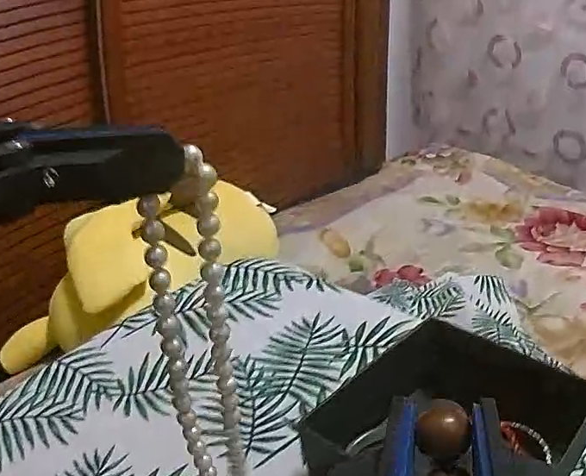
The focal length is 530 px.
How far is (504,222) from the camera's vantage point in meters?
1.19

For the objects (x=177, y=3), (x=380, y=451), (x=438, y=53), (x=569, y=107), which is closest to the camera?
(x=380, y=451)

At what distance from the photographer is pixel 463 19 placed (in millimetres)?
2052

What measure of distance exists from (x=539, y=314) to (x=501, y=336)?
0.24 meters

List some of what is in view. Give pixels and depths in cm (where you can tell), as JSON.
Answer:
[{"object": "pearl necklace", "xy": [221, 359]}, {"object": "black jewelry box", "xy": [446, 364], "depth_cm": 33.6}, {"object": "brown wooden bead bracelet", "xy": [444, 433]}]

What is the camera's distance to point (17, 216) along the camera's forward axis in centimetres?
12.5

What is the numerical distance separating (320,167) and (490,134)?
43.24 inches

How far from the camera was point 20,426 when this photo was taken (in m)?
0.37

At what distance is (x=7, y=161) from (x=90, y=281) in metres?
0.60

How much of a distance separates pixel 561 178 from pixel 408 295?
150.1 cm

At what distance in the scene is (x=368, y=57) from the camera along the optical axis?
144.2cm

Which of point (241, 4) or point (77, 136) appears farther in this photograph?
point (241, 4)

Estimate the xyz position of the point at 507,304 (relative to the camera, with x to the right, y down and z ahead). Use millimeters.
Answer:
(353, 110, 824)

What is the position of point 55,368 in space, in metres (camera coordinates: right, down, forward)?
(-0.217, 0.106, 0.430)

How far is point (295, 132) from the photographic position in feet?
4.32

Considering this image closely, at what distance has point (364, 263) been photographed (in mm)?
1039

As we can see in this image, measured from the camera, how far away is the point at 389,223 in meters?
1.17

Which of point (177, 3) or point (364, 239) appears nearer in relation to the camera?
point (177, 3)
